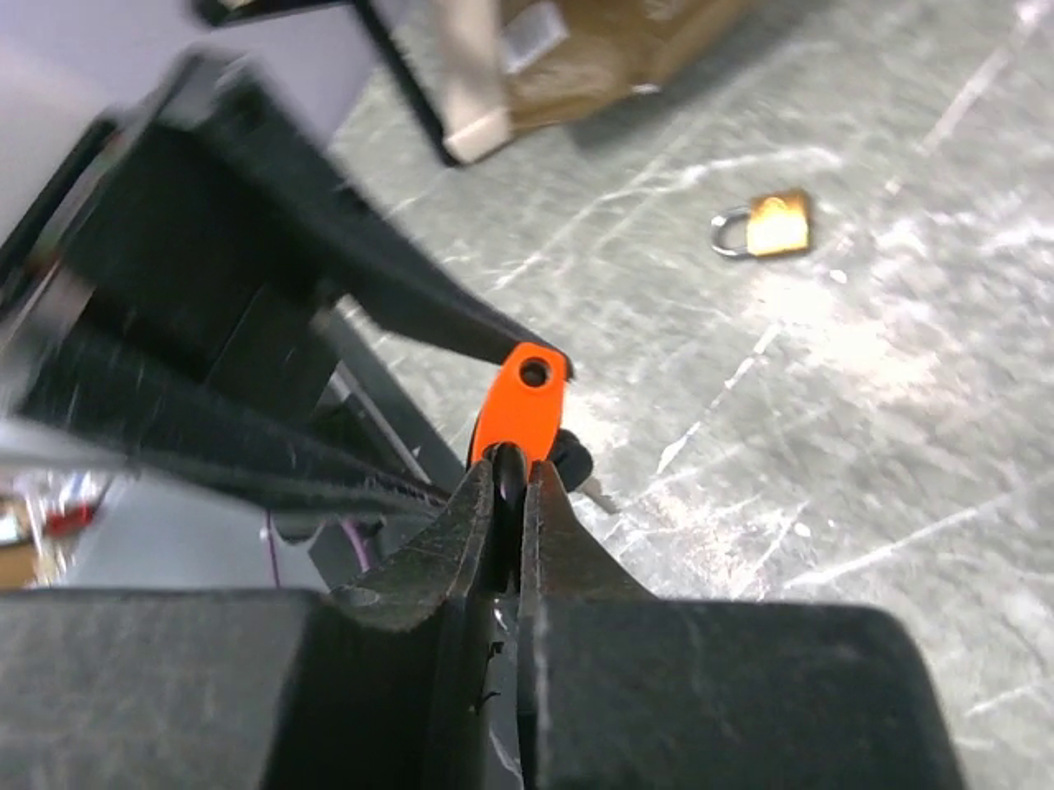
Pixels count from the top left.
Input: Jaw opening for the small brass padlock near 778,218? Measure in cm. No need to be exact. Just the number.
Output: 4
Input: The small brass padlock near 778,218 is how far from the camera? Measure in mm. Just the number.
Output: 376
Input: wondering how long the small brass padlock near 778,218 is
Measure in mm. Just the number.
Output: 61
